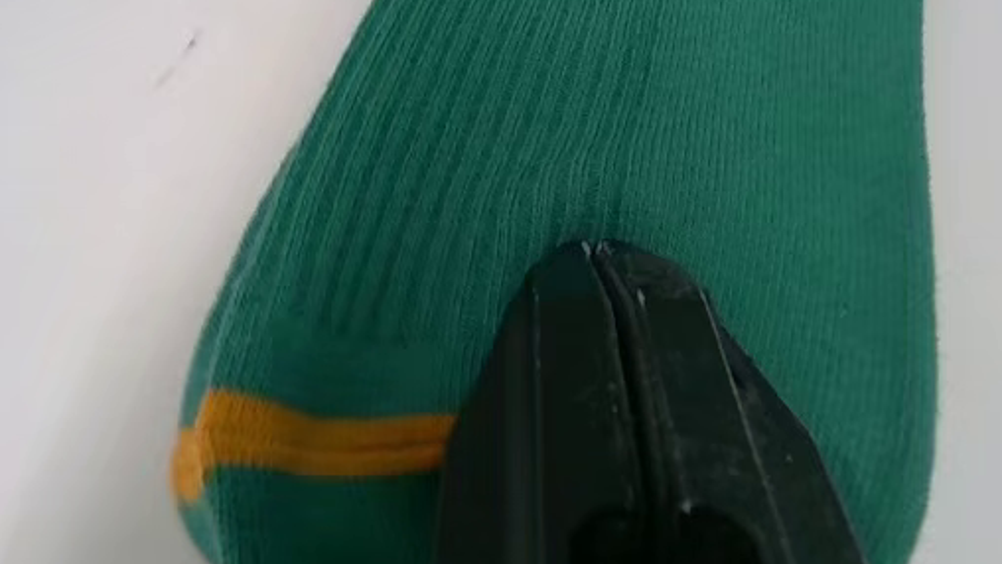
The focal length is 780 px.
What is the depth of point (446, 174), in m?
0.095
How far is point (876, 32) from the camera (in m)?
0.115
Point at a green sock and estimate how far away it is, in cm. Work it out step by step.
Pixel: (640, 32)
Edge pixels: (299, 143), (929, 224)
Span in the image = sqrt((929 - 299)^2 + (224 - 143)^2) = 635 px
Actual span ≈ 8.5 cm
Depth = focal length * actual span / span in the image = 780 * 8.5 / 635 = 10.4 cm
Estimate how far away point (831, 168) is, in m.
0.105
